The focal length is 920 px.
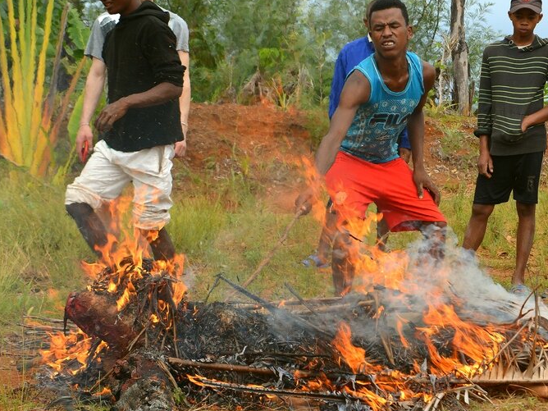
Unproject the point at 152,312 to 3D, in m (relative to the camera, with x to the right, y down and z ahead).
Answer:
(-0.59, 0.52, 4.50)

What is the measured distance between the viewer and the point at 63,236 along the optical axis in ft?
25.3

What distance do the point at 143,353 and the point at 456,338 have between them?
150 cm

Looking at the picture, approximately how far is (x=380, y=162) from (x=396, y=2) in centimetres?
99

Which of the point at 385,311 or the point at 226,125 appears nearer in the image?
the point at 385,311

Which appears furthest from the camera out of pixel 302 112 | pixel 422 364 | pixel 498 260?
pixel 302 112

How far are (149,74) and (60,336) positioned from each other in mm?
1674

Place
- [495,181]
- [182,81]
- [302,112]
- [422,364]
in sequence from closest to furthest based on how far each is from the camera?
[422,364], [182,81], [495,181], [302,112]

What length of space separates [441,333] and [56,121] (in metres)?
7.33

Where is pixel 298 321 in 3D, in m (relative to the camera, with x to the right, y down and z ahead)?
(0.12, 0.57, 4.48)

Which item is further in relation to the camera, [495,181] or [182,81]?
[495,181]

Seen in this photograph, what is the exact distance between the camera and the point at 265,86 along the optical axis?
14.2 m

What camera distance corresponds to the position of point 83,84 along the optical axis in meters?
12.4

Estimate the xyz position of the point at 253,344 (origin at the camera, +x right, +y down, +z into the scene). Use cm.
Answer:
(-10, 67, 448)

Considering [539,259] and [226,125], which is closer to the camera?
[539,259]

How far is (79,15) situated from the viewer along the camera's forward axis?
15.1 metres

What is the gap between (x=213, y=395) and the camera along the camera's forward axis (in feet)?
14.3

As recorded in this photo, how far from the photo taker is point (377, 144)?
18.4ft

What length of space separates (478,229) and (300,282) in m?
1.40

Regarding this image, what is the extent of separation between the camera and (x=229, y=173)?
1226 centimetres

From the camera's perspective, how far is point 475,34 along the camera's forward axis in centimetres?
1802

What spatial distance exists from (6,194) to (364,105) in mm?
4526

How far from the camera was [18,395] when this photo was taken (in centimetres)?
438
